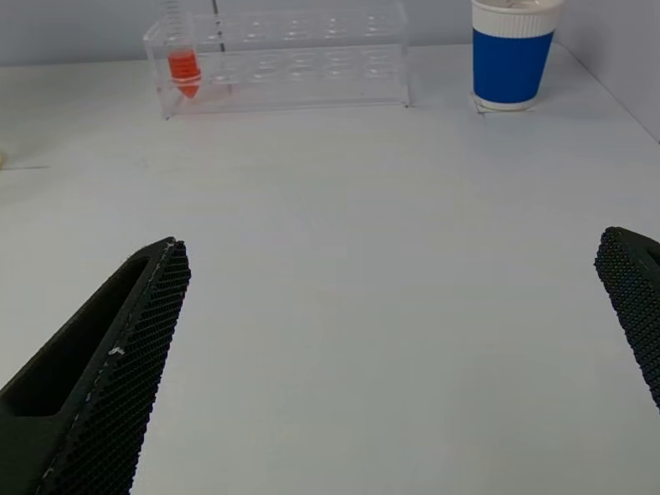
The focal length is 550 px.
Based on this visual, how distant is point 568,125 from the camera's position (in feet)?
1.56

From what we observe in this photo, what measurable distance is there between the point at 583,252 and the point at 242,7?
0.50 meters

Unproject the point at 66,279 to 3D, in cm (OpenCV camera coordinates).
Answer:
(-16.5, 2.0, 34.8)

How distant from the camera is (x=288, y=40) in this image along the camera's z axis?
677 mm

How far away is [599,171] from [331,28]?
38.4cm

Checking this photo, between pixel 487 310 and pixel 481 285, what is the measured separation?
0.070 feet

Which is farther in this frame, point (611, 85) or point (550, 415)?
point (611, 85)

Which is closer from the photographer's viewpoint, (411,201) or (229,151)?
(411,201)

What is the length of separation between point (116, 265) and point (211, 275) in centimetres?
6.6

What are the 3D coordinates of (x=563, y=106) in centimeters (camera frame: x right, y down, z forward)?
(21.8, -13.1, 50.5)

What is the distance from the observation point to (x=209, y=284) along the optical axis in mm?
336

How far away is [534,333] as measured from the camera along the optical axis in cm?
28.5

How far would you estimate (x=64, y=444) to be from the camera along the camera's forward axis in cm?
7.4

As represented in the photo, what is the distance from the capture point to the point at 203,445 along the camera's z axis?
0.25 meters

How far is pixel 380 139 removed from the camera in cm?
47.3

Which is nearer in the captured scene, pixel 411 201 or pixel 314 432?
pixel 314 432

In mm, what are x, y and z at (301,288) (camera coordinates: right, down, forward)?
(-17, 25, 326)

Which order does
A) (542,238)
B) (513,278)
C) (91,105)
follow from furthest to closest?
(91,105)
(542,238)
(513,278)

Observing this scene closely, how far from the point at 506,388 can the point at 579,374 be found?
3.8 centimetres

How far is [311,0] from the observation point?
2.130ft

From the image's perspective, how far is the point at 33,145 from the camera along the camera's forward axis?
19.99 inches

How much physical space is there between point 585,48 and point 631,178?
24.3 cm

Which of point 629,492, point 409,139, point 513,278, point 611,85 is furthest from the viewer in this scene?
point 611,85
